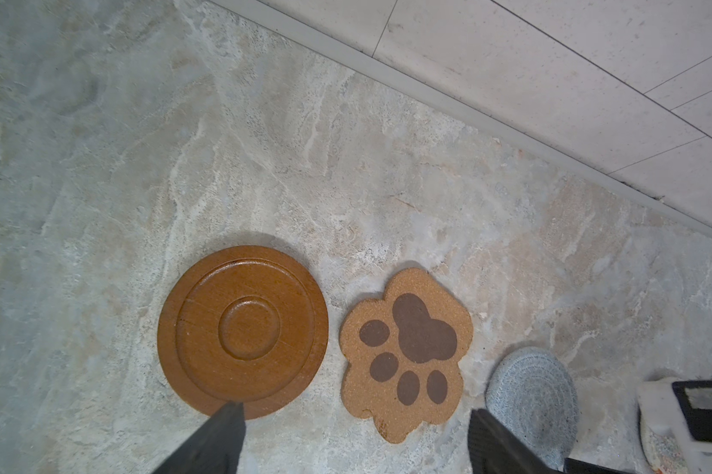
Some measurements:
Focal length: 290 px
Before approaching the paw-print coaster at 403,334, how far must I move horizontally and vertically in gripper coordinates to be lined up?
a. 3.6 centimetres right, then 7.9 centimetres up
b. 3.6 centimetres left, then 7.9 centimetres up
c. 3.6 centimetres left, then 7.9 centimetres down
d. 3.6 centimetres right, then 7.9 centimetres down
d.
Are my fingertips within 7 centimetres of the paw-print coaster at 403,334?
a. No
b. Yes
a.
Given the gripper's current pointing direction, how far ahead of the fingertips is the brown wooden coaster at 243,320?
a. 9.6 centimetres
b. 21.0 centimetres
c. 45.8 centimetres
a.
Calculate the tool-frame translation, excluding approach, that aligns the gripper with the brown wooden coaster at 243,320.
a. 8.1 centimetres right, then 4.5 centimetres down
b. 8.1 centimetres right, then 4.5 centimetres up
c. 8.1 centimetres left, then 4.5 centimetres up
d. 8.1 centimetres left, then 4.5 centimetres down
d.
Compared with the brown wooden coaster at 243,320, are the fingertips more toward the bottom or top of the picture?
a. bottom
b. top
a.
